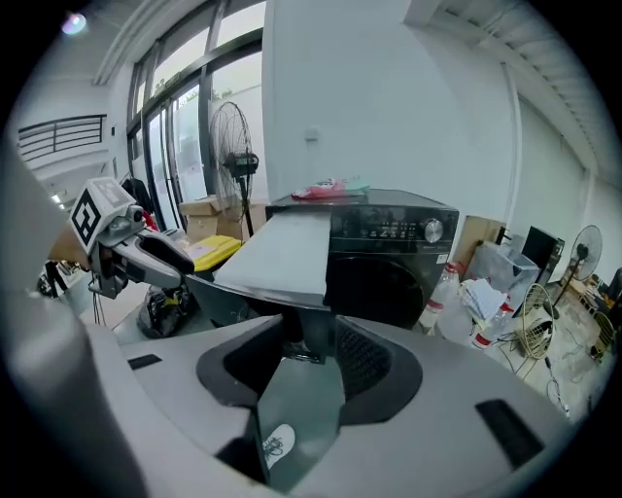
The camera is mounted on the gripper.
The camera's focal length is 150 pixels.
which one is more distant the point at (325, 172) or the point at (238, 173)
the point at (325, 172)
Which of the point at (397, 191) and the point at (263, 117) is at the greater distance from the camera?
the point at (263, 117)
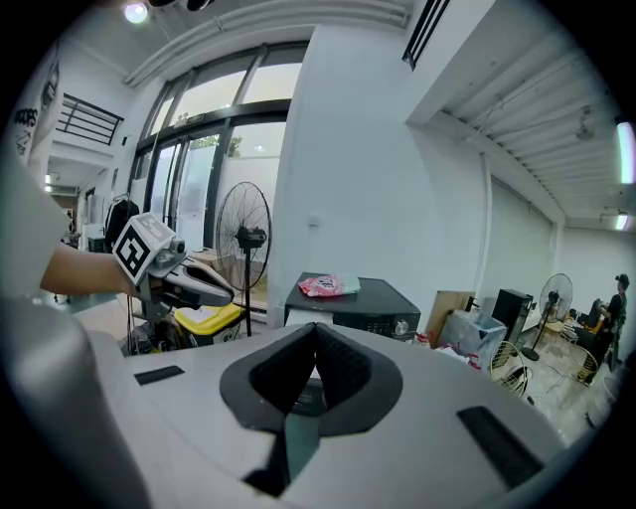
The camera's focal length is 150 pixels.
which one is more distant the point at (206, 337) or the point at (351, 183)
the point at (351, 183)
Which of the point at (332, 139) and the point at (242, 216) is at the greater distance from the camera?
the point at (242, 216)
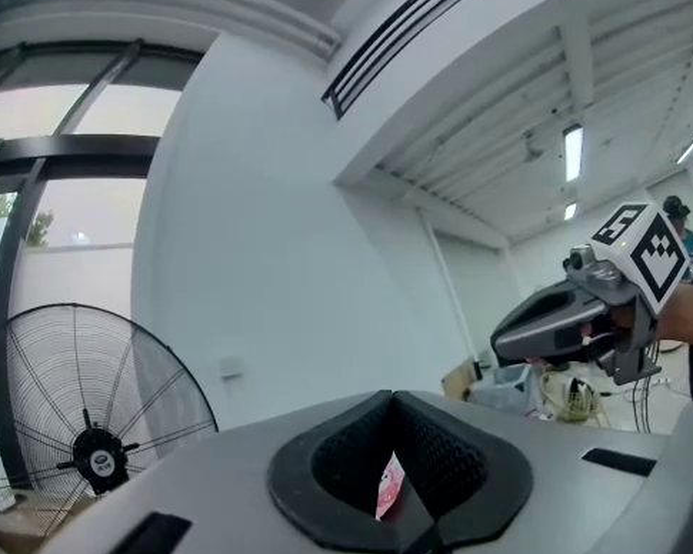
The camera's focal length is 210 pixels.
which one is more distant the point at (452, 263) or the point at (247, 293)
the point at (452, 263)
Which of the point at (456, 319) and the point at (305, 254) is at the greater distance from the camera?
the point at (456, 319)
